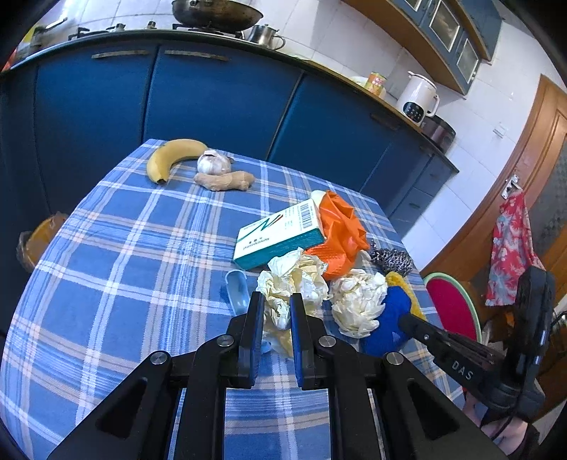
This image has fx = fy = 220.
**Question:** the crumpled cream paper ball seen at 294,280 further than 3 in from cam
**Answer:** Yep

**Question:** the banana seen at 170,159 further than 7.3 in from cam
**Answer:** Yep

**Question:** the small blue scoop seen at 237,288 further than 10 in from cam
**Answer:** Nope

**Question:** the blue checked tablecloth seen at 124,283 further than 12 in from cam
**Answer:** Nope

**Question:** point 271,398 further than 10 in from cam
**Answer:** Nope

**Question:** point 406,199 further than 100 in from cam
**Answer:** Nope

